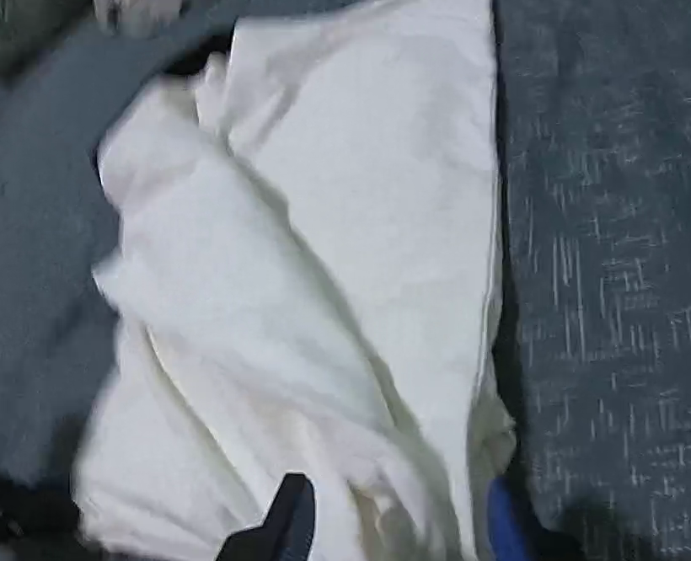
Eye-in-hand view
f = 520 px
Can you tell how far the point at [170, 43] is from the camera? I need it in inches. Digits only. Answer: 19.1
Determine whether the point at [567, 391] is located at a distance greater than 4 in from the camera. Answer yes or no. Answer: yes
how far behind the point at [362, 446], depth-wise, is the point at [476, 46]? I need it in inches. Digits only. Answer: 3.1
Camera distance of the point at [404, 77]? I need it in inches. Digits only. Answer: 9.8
How far back from the lens is the point at [206, 285]? I need it in inches. Digits only. Answer: 9.2
